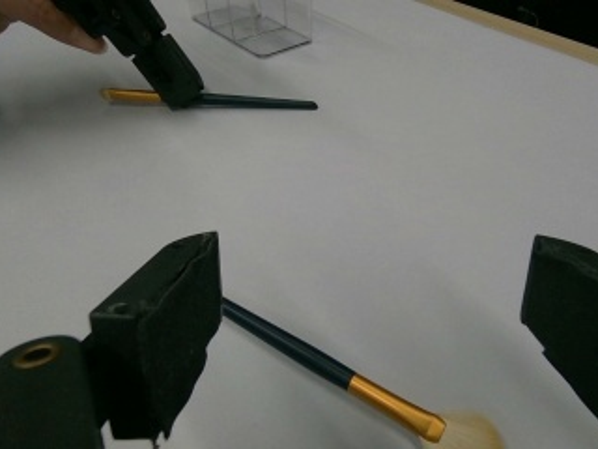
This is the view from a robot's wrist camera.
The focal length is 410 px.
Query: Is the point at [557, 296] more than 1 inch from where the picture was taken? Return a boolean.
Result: true
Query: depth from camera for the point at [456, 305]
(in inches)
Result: ~7 inches
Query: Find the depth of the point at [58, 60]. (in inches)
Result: ~15 inches
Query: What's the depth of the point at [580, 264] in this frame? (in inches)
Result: ~3 inches
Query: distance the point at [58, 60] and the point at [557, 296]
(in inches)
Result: ~17 inches
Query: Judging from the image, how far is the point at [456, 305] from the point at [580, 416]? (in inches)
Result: ~2 inches
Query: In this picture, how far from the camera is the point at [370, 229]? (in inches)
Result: ~8 inches
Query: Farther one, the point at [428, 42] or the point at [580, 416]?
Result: the point at [428, 42]
